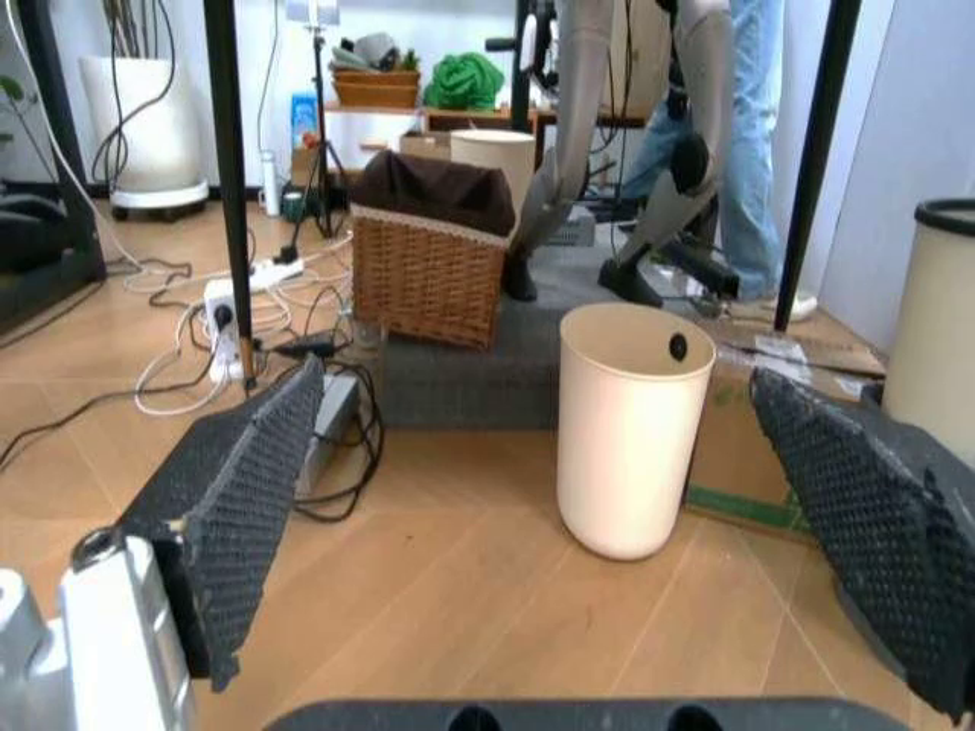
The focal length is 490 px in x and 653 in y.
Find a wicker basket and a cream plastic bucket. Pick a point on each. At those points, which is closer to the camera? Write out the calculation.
Wicker basket: pixel (424, 274), depth ≈ 99.0 cm
Cream plastic bucket: pixel (631, 396), depth ≈ 65.1 cm
Depths: 65.1 < 99.0
Closer: cream plastic bucket
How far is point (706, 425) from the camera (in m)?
0.799
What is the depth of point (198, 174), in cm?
235.4
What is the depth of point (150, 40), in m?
2.242
